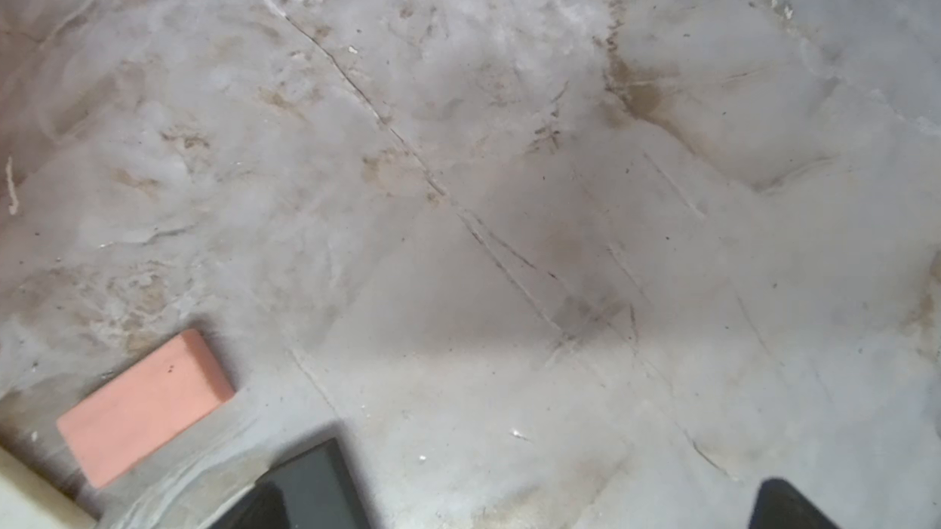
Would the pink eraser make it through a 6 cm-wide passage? Yes
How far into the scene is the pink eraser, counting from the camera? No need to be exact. Approximately 16 cm.
